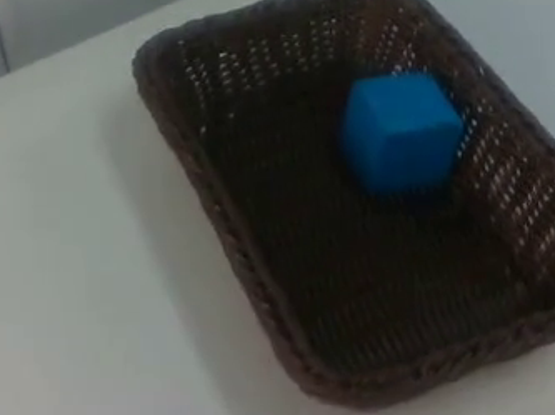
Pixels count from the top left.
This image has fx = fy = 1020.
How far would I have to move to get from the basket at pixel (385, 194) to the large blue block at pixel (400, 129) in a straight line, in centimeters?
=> 5.0 centimeters
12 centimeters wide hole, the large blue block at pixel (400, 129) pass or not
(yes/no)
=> yes
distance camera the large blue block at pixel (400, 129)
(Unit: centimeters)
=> 56.8 centimeters
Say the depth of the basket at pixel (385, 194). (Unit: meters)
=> 0.603 meters
